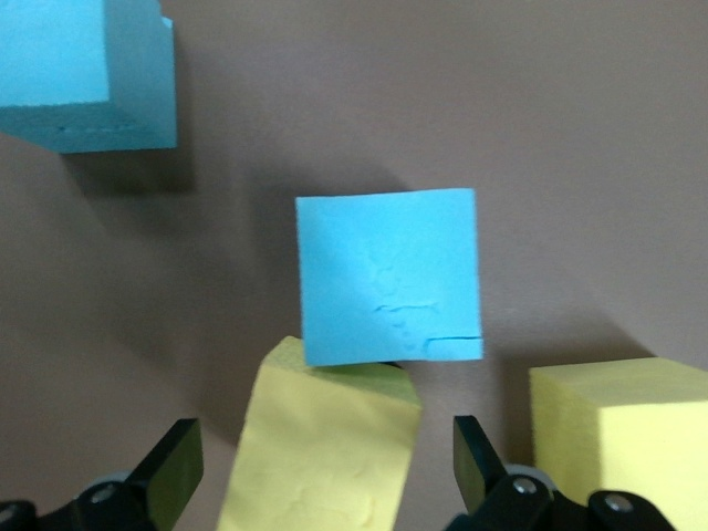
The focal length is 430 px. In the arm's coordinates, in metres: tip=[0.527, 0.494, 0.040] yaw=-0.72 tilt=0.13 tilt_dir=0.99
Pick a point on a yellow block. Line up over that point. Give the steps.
Yellow block: pixel (323, 461)
Where the gripper would land: (328, 422)
Gap right in the picture ≈ 0.000 m
Gap up in the picture ≈ -0.008 m
Picture right, in the arm's axes = (cos(yaw), sin(yaw)) = (cos(-0.72), sin(-0.72)) = (0.752, -0.659)
Picture up, in the arm's axes = (-sin(yaw), cos(yaw)) = (0.659, 0.752)
Move = gap right * picture right + gap up * picture up = 0.000 * (0.752, -0.659) + (-0.008) * (0.659, 0.752) = (-0.005, -0.006) m
Target = tip + move = (0.527, 0.494) + (-0.005, -0.006) = (0.522, 0.488) m
Length of the move = sqrt((-0.005)^2 + (-0.006)^2) = 0.008 m
Lined up already (within 0.02 m)? 0.008 < 0.02, so yes
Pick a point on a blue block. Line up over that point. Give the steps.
Blue block: pixel (389, 282)
Where the gripper would land: (328, 422)
Gap right in the picture ≈ 0.024 m
Gap up in the picture ≈ 0.053 m
Picture right, in the arm's axes = (cos(yaw), sin(yaw)) = (cos(-0.72), sin(-0.72)) = (0.752, -0.659)
Picture up, in the arm's axes = (-sin(yaw), cos(yaw)) = (0.659, 0.752)
Move = gap right * picture right + gap up * picture up = 0.024 * (0.752, -0.659) + 0.053 * (0.659, 0.752) = (0.053, 0.024) m
Target = tip + move = (0.527, 0.494) + (0.053, 0.024) = (0.580, 0.518) m
Length of the move = sqrt(0.053^2 + 0.024^2) = 0.058 m
Lined up already (within 0.02 m)? 0.058 >= 0.02, so no
